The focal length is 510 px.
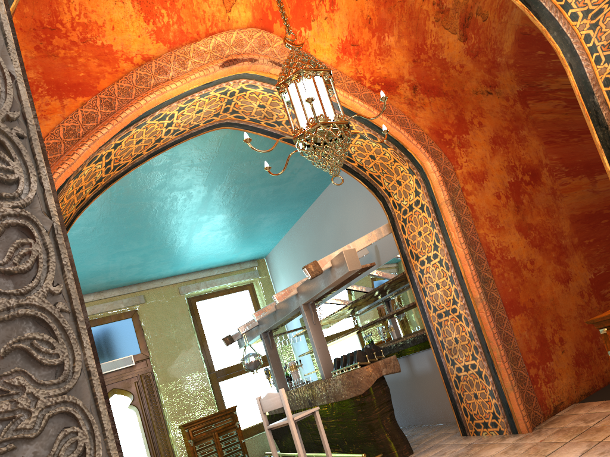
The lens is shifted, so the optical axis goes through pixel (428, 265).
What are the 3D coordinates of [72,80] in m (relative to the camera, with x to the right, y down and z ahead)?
(-2.88, -1.49, 4.08)

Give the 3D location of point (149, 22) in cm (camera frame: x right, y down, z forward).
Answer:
(-243, -209, 437)

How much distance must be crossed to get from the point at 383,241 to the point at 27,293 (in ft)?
23.6

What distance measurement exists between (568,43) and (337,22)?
261 cm

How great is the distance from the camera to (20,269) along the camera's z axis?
2.78 ft

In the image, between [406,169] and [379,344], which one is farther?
[379,344]

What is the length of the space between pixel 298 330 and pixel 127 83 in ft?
26.3

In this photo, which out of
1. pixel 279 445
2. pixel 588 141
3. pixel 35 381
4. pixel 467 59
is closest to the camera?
pixel 35 381

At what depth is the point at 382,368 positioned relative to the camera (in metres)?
6.16

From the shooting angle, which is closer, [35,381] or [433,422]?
[35,381]

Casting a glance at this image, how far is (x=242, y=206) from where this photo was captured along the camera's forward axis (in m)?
8.64

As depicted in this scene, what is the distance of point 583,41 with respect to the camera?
3952 mm

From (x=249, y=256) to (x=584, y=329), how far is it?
8296 mm

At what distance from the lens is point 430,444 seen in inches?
255

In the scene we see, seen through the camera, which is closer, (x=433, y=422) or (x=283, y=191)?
(x=433, y=422)

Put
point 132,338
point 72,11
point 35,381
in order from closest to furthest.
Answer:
point 35,381 → point 72,11 → point 132,338

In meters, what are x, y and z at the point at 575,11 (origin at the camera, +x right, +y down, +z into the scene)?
(1.10, -1.94, 3.88)

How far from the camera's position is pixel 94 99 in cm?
411

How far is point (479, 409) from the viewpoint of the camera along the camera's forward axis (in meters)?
5.94

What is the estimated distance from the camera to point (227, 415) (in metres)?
10.6

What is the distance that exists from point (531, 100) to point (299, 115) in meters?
4.22

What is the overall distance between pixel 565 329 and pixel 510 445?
66.6 inches

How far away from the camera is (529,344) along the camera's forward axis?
5.83 metres
